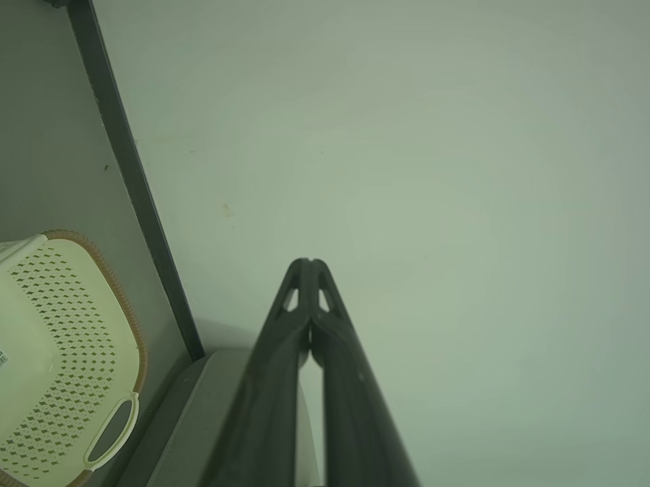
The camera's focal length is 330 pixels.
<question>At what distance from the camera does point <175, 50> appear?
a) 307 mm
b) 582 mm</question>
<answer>b</answer>
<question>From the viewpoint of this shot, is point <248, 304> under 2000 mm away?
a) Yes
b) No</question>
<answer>a</answer>
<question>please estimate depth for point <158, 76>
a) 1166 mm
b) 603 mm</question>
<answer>b</answer>
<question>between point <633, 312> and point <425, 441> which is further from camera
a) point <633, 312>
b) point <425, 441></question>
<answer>b</answer>
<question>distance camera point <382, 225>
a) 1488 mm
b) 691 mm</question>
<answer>b</answer>
